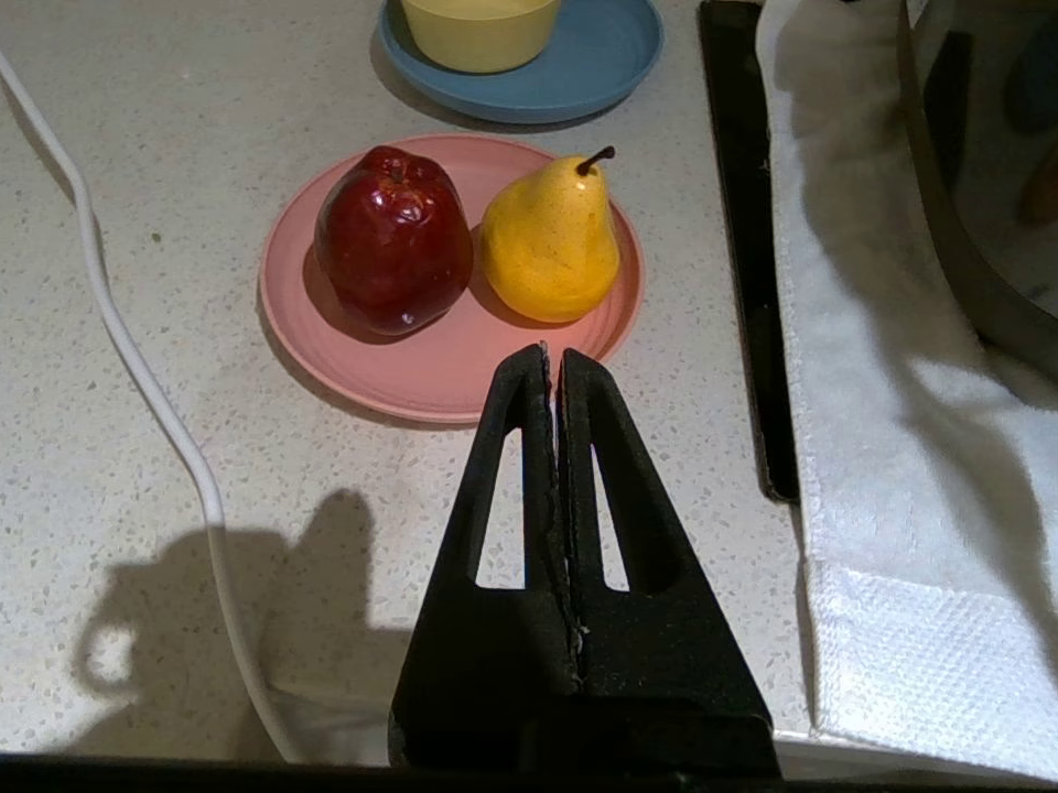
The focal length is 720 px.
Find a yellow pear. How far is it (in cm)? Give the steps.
Position in the image: (548, 224)
Endpoints: (546, 165), (553, 322)
Size in the image = sqrt((553 - 546)^2 + (322 - 165)^2) = 157 px
Actual size: about 7.9 cm
Distance from the camera = focal length * actual size / size in the image = 720 * 7.9 / 157 = 36.2 cm
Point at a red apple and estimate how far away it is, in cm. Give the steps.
Position in the image: (391, 224)
Endpoints: (353, 167), (438, 317)
Size in the image = sqrt((438 - 353)^2 + (317 - 167)^2) = 172 px
Actual size: about 7.9 cm
Distance from the camera = focal length * actual size / size in the image = 720 * 7.9 / 172 = 33.1 cm
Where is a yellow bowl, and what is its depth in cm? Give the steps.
Position in the image: (479, 36)
Endpoints: (412, 36), (550, 36)
Size in the image = 550 - 412 = 138 px
Actual size: about 9.4 cm
Distance from the camera = focal length * actual size / size in the image = 720 * 9.4 / 138 = 49.0 cm
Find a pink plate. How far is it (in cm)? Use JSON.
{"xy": [416, 376], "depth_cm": 36.3}
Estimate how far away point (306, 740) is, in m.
0.28
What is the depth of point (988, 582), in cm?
31.4
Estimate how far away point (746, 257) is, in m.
0.42
